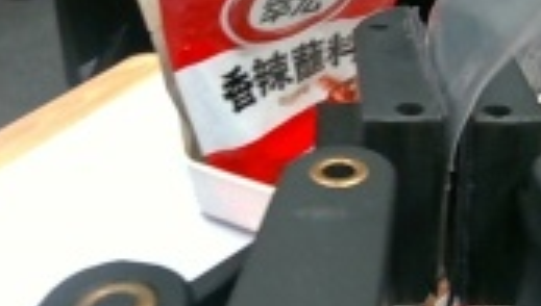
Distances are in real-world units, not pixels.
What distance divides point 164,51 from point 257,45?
0.06 m

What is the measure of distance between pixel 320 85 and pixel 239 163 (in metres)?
0.08

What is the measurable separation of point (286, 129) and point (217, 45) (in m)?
0.08

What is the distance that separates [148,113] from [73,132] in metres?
0.06

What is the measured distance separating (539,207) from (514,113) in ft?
0.05

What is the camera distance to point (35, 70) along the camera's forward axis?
217.7 centimetres

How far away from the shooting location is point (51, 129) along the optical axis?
593mm

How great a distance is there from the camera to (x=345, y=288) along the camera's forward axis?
0.200 feet

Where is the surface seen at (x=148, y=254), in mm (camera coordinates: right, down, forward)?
(-74, 62, 448)

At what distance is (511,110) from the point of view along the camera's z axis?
0.269ft

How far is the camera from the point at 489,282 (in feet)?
0.29

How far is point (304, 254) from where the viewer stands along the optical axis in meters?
0.07

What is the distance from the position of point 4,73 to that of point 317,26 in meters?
1.92

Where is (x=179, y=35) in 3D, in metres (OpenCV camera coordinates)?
(-0.050, -0.067, 0.393)

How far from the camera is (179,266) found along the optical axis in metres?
0.44

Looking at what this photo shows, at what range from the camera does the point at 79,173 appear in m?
0.53

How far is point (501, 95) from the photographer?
0.09 m

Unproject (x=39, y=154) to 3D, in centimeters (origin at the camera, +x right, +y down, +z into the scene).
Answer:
(-17.4, 0.0, 55.5)
